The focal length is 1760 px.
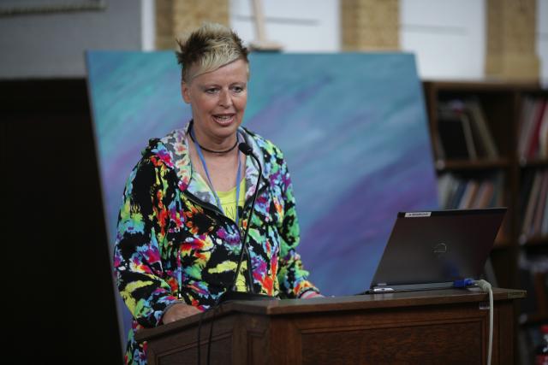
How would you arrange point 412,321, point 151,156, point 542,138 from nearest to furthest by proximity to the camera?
point 412,321 → point 151,156 → point 542,138

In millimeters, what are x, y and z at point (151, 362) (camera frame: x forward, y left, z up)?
(4879, 339, -499)

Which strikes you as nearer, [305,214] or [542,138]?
[305,214]

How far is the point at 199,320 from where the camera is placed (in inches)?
175

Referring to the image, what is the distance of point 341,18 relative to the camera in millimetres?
11523

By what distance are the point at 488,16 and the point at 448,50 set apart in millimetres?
652

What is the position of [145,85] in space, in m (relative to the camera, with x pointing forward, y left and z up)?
(8.79, 0.64, 0.49)

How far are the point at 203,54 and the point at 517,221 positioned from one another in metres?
6.54

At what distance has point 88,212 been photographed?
1059cm

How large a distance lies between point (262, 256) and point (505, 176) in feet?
21.4

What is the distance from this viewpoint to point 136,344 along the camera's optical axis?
5297 millimetres

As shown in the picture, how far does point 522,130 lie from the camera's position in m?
12.0

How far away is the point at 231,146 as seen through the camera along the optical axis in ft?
18.3

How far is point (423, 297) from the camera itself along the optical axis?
449 cm

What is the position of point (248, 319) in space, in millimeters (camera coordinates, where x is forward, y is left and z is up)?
(4164, 60, -325)

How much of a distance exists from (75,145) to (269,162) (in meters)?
5.03

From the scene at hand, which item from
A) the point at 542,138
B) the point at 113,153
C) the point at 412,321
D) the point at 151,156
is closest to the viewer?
the point at 412,321

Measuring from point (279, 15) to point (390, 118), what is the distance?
1296 mm

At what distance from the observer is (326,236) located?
9.45 meters

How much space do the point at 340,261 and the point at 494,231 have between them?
173 inches

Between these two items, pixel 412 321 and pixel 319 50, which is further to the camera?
pixel 319 50

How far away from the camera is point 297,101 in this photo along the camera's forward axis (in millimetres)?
9578
